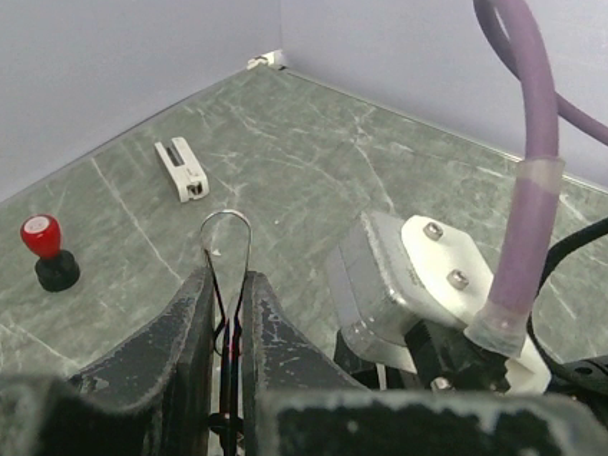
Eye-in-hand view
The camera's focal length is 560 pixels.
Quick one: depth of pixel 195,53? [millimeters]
approximately 808 mm
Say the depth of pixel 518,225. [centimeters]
approximately 14.0 cm
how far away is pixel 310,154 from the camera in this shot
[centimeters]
approximately 71.3 cm
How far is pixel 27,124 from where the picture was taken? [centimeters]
approximately 65.2 cm
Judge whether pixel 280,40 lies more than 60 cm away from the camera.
yes
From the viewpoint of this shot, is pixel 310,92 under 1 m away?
yes
